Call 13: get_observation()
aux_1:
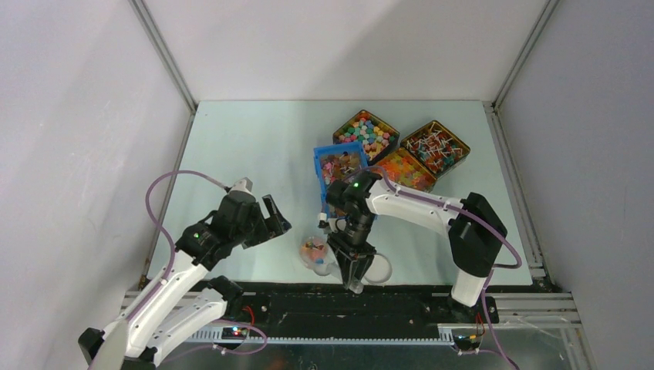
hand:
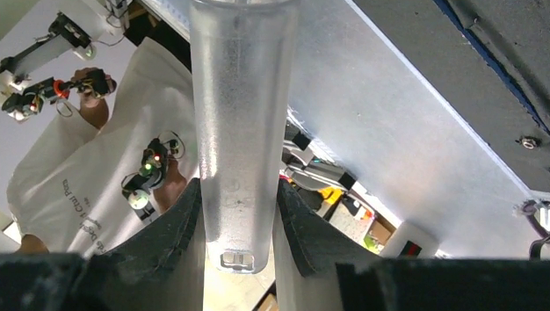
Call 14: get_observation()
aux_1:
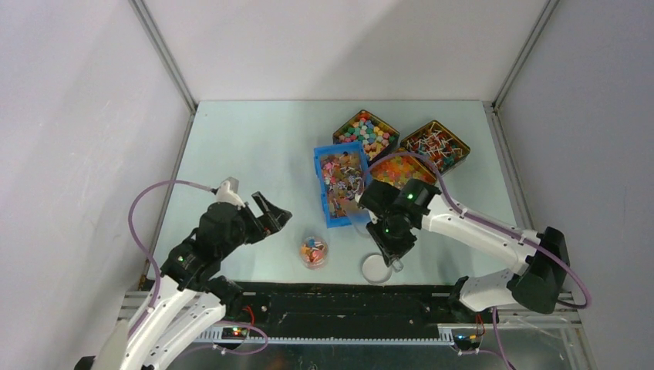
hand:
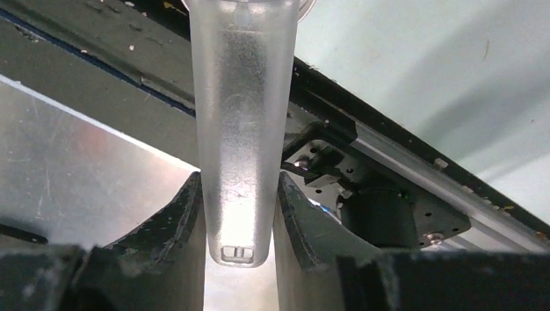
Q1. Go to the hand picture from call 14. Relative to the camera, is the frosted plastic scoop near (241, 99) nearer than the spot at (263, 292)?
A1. yep

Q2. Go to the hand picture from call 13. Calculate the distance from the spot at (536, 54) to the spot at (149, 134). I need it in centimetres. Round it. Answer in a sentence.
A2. The spot at (536, 54) and the spot at (149, 134) sit about 86cm from each other.

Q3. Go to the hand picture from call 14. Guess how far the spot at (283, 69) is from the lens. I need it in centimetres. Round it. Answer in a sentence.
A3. From where the picture was taken, the spot at (283, 69) is about 9cm away.

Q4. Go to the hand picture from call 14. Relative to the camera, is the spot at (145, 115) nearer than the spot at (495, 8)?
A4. nope

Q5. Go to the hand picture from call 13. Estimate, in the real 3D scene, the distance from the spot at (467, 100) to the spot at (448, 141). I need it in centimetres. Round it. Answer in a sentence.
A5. The spot at (467, 100) and the spot at (448, 141) are 8cm apart.

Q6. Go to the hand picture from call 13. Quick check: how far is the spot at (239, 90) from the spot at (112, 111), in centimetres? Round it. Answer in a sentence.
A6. The distance separating the spot at (239, 90) and the spot at (112, 111) is roughly 100cm.

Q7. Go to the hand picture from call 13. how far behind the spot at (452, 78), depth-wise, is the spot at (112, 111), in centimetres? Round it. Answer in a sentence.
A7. The spot at (112, 111) is farther from the camera than the spot at (452, 78) by 71cm.

